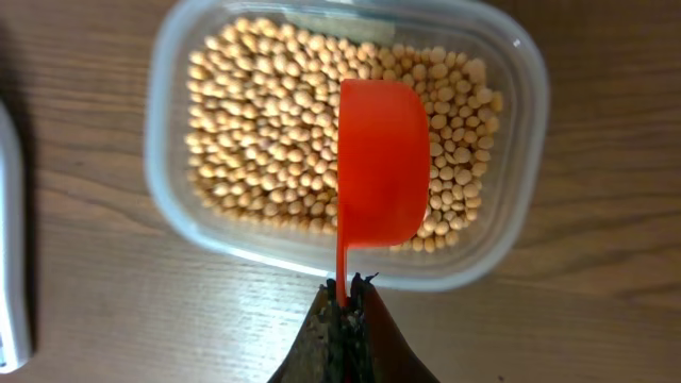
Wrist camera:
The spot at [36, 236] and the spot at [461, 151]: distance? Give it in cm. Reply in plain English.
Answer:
Straight-line distance, the spot at [36, 236] to the spot at [461, 151]: 28.9 cm.
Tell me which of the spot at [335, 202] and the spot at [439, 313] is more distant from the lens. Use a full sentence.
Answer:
Checking the spot at [335, 202] against the spot at [439, 313], the farther from the camera turns out to be the spot at [439, 313].
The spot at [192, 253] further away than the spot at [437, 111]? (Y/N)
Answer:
Y
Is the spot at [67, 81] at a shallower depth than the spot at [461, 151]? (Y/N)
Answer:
N
